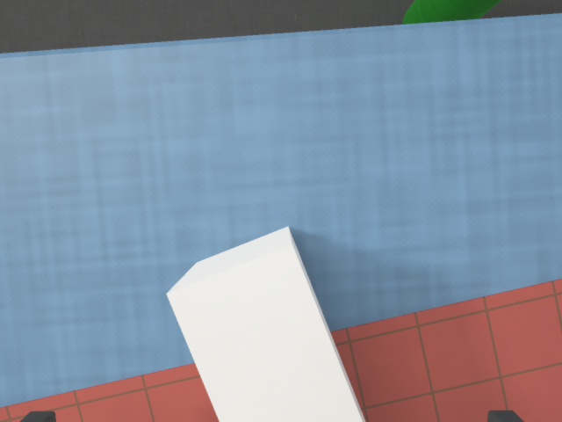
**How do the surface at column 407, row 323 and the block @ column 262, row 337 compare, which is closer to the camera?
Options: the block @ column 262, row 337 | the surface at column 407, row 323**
the block @ column 262, row 337

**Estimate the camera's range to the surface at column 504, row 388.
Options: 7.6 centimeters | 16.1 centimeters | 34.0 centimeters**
16.1 centimeters

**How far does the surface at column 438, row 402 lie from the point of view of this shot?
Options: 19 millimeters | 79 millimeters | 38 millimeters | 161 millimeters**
161 millimeters

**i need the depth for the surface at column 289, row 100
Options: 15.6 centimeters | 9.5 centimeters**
15.6 centimeters

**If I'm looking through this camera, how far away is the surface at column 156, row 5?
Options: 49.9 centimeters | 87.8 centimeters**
87.8 centimeters

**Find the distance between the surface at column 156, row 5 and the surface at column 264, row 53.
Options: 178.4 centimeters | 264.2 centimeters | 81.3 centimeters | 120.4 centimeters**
81.3 centimeters

